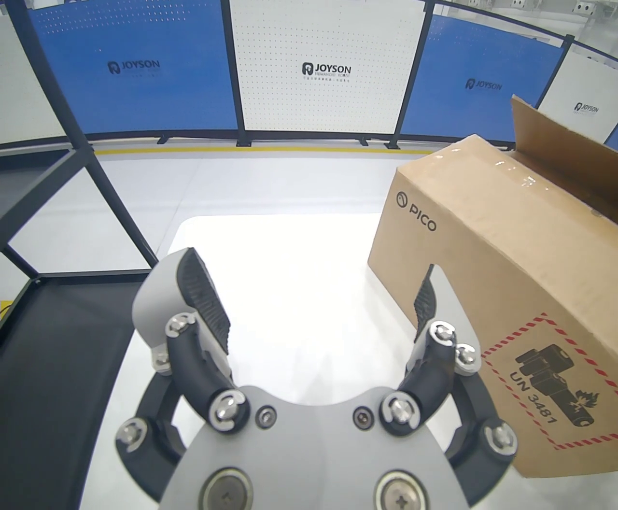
Quick one: how much further out is the surface at (366, 354) than the box @ (483, 271)? Answer in centimetres. 9 cm.
Give the 3D distance separating the box @ (483, 271) and the surface at (366, 354). Answer in centimetres. 16 cm.
Where along the depth axis is the surface at (287, 93), counting from the camera? Answer in centimetres. 196 cm.
How far from the surface at (180, 167) is the surface at (562, 336)? Answer in centimetres. 225 cm.
What's the distance from my viewpoint to the surface at (332, 64)? Answer in centimetres. 185 cm.
What's the depth of the surface at (562, 336) in this frame? Answer in centimetres. 14 cm.
At what distance from the camera does the surface at (166, 39) appear? Answer in centimetres. 155 cm.
What's nearer the camera in this picture, the surface at (213, 378) or the surface at (180, 167)? The surface at (213, 378).
